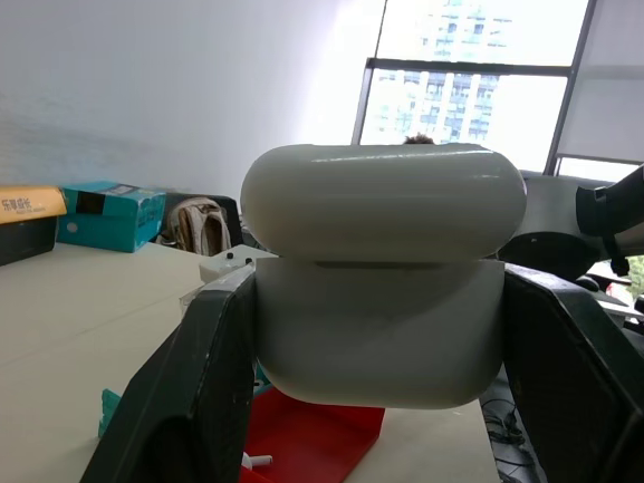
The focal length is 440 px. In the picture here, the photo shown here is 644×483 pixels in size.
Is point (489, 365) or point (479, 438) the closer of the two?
point (489, 365)

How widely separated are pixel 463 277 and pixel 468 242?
0.036ft

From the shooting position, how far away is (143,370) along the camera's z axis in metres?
0.066

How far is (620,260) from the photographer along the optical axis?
0.318 m

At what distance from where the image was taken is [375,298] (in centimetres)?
8.8

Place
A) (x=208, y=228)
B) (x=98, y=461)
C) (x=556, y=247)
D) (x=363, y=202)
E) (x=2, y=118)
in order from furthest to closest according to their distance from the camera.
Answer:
1. (x=208, y=228)
2. (x=2, y=118)
3. (x=556, y=247)
4. (x=363, y=202)
5. (x=98, y=461)

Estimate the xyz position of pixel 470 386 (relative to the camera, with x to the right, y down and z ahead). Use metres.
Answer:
(0.028, 0.028, 0.084)

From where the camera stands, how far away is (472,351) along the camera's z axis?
0.275 feet

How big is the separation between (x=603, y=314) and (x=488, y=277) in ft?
0.072

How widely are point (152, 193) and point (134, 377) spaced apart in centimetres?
99.8

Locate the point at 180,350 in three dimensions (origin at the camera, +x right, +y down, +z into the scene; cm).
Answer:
(-2.2, 1.7, 6.7)

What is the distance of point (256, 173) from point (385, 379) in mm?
47

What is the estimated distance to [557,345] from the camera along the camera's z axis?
0.070 metres

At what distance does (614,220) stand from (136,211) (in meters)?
0.753

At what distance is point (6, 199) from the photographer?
62.5 centimetres

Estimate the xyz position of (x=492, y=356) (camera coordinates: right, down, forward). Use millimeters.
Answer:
(34, 23, 86)

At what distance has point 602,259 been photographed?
0.316m

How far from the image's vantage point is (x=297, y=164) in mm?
81

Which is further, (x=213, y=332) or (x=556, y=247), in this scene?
(x=556, y=247)

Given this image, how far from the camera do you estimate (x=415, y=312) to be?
3.39 inches

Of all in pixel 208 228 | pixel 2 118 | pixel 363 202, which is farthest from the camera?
pixel 208 228

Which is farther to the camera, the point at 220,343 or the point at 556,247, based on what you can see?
the point at 556,247
